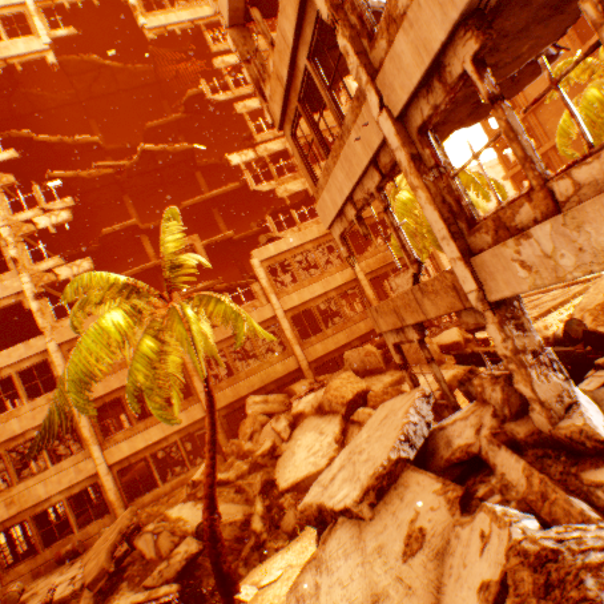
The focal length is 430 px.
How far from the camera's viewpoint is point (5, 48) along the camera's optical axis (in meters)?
23.2

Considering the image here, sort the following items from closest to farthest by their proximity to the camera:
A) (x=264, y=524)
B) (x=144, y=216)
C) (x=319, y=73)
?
(x=319, y=73) < (x=264, y=524) < (x=144, y=216)

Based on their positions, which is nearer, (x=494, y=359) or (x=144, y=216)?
(x=494, y=359)

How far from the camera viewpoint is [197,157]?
35.2 meters

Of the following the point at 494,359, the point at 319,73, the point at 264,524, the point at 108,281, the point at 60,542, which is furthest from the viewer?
the point at 60,542

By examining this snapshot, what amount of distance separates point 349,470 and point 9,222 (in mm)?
21437

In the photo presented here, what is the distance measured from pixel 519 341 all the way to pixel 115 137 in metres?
35.2

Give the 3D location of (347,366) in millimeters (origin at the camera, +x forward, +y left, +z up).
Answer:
(18624, -2108, -2707)

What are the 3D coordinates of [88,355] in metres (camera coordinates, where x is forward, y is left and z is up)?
(9.33, 4.24, -1.03)

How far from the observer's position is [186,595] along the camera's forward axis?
11.1m

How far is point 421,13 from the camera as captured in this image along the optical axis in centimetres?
458

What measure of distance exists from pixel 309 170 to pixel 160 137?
929 inches

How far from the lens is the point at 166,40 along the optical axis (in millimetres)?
30035

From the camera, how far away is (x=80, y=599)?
1436 centimetres

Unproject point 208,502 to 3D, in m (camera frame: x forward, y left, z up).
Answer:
(10.07, 1.97, -4.34)

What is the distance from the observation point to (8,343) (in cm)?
2904

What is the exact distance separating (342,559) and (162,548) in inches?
336

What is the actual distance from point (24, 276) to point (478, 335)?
21.4m

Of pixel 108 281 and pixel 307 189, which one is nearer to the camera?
pixel 108 281

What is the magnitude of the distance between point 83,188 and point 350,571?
27.2 metres

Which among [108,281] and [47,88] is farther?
[47,88]

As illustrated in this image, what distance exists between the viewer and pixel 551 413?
562 cm

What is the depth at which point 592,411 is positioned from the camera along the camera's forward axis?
5.61 meters
